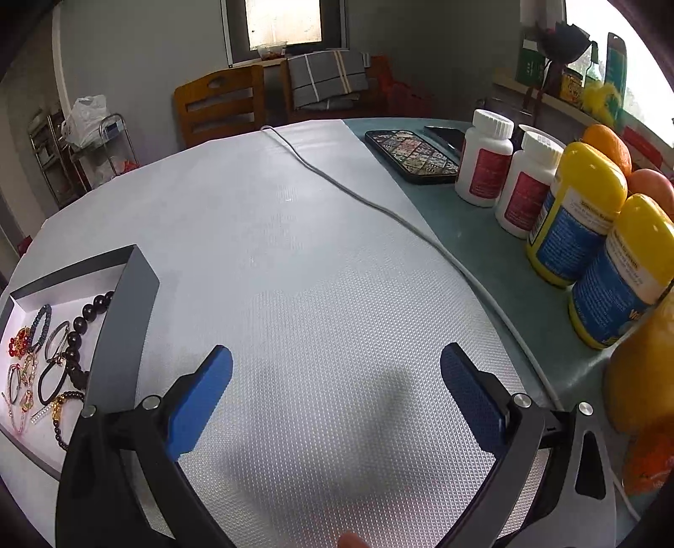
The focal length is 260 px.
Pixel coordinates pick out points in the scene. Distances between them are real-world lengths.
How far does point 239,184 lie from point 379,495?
30.5 cm

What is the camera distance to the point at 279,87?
818 millimetres

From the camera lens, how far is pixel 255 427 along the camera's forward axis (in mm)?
110

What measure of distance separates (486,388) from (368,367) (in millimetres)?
70

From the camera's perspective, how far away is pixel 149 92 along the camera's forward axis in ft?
2.327

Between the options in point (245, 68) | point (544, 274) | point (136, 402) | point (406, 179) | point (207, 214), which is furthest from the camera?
point (245, 68)

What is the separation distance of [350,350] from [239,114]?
1094mm

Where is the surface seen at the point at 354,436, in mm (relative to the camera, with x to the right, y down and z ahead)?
(10, 76, 107)

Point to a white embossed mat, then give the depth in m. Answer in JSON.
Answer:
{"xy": [337, 295], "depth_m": 0.163}

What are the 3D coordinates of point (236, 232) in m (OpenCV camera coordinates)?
(-0.085, -0.038, 0.211)

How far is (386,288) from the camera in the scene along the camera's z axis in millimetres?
165

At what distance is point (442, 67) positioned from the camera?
69.6 cm

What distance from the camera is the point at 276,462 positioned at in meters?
0.098

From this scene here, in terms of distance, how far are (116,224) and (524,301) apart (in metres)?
0.446

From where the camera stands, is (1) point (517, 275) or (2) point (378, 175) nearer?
(1) point (517, 275)

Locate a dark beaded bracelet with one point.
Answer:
[78,333]

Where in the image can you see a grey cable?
[379,206]

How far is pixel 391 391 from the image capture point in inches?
4.76

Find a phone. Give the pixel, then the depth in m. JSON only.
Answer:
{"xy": [413, 156], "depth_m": 0.281}

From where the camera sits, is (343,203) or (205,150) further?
(205,150)

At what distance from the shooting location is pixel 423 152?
28.9 cm
